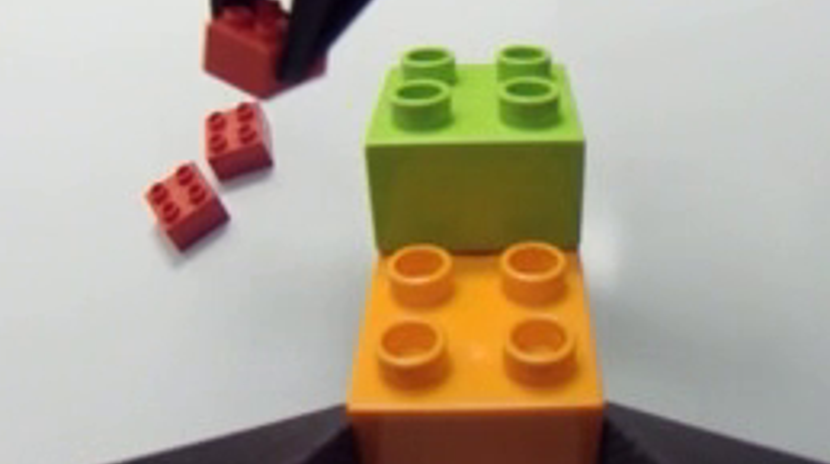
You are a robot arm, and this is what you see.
> Hey, can you tell me if the green brick at (475, 142) is narrower than 6 cm?
Yep
> Up or down: where is the orange brick at (475, 372) in the image relative to the green brick at (475, 142)?
down
